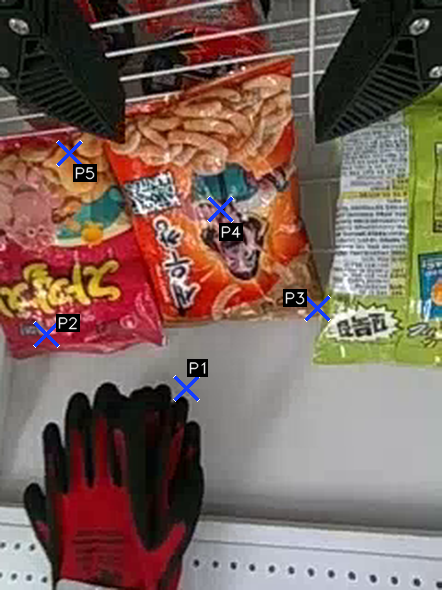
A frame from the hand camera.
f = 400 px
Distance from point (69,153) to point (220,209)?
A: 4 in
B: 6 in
B: 6 in

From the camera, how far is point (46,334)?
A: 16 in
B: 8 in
A: 16 in

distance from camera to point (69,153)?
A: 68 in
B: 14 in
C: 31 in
B: 14 in

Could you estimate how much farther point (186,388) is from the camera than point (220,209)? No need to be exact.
3 in.

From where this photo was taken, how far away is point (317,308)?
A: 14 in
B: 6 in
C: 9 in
A: 14 in

